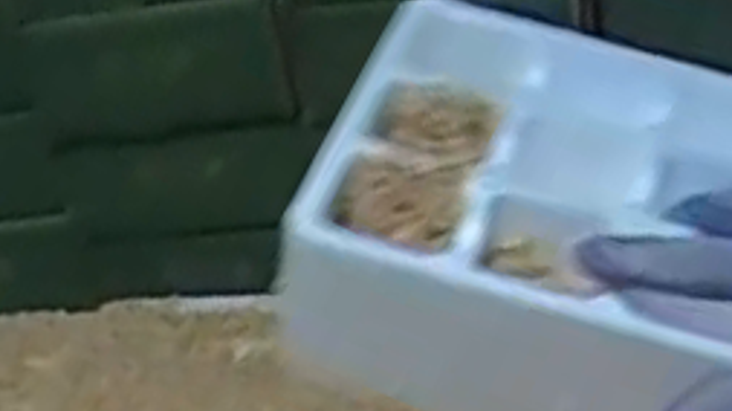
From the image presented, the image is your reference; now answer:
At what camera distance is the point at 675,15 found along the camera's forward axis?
3.657ft

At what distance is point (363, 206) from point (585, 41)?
146 mm

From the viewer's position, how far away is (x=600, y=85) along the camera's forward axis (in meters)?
0.706

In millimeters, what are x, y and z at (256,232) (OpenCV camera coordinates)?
(-82, 21, 1225)

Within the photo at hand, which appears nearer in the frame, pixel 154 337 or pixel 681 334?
pixel 681 334

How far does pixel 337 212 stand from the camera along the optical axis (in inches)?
24.62

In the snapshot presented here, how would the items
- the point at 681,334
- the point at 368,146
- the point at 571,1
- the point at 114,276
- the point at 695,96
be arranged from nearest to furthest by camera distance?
the point at 681,334 → the point at 368,146 → the point at 695,96 → the point at 571,1 → the point at 114,276

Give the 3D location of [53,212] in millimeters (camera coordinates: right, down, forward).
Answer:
(-245, 6, 1281)

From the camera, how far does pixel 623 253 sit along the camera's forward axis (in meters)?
0.605

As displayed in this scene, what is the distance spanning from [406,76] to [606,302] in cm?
15.3

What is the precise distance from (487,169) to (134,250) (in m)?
0.676

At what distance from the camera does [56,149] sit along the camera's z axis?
4.074 feet

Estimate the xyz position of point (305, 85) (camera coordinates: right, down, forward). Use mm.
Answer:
(-43, -84, 1155)

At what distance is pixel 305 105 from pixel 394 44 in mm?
450

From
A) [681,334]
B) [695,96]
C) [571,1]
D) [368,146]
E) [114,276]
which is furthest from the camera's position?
[114,276]

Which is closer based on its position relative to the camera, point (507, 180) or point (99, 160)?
point (507, 180)

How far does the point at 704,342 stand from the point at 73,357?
64.6cm

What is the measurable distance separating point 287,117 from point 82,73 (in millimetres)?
158

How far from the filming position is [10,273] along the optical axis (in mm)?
1334

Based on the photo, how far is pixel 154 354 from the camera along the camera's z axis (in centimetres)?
114.0

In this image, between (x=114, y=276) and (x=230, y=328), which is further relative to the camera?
(x=114, y=276)

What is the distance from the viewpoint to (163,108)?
1.198m

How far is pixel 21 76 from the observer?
1208 mm
